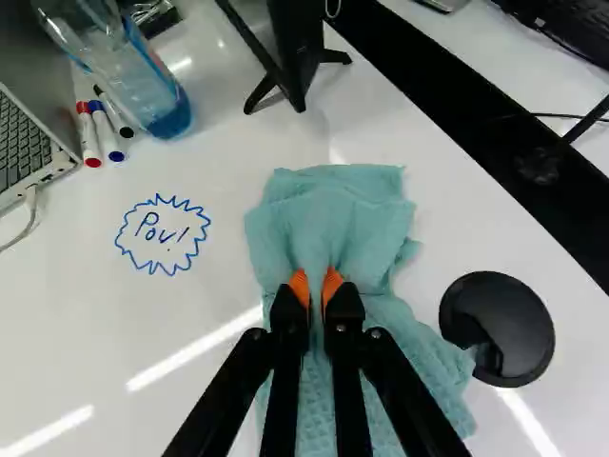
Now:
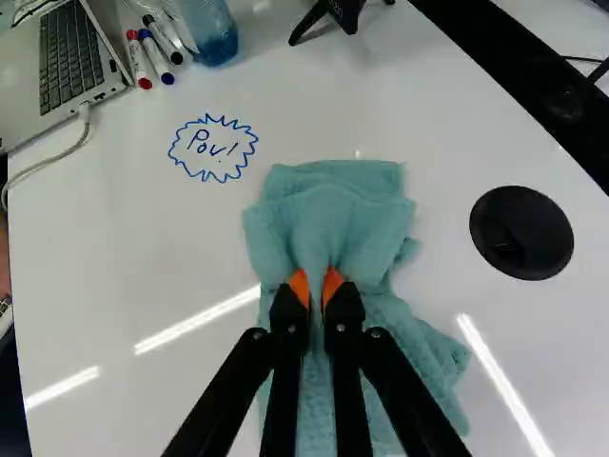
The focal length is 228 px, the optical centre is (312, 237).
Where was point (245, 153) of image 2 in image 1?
[197, 239]
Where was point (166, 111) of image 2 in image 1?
[114, 192]
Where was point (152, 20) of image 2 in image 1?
[101, 90]
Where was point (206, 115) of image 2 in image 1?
[157, 195]
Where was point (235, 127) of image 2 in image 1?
[186, 208]
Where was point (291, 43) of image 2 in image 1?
[246, 111]
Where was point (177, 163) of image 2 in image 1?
[124, 252]
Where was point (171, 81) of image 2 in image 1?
[120, 158]
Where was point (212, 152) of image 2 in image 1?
[161, 239]
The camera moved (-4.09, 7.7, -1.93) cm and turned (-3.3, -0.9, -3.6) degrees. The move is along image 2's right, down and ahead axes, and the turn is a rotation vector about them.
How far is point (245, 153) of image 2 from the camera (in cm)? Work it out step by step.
In image 1: (197, 239)
Lens distortion: small
Without the rotation = (197, 239) rotated by (3.3, 0.9, 3.6) degrees = (202, 219)
Parallax in y = 219 - 153 = 66 px
Pixels from centre = 219 - 237 = -18 px
Depth = (focal length × move down - pixels from centre × move ahead) / parallax = (228 × 7.7 - (-18) × (-1.93)) / 66 = (1755.6 - 34.74) / 66 = 1720.86 / 66 = 26.1 cm
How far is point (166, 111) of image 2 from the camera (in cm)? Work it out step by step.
In image 1: (114, 192)
Lens distortion: small
Without the rotation = (114, 192) rotated by (3.3, 0.9, 3.6) degrees = (121, 167)
Parallax in y = 167 - 111 = 56 px
Pixels from centre = 167 - 237 = -70 px
Depth = (focal length × move down - pixels from centre × move ahead) / parallax = (228 × 7.7 - (-70) × (-1.93)) / 56 = (1755.6 - 135.1) / 56 = 1620.5 / 56 = 28.9 cm
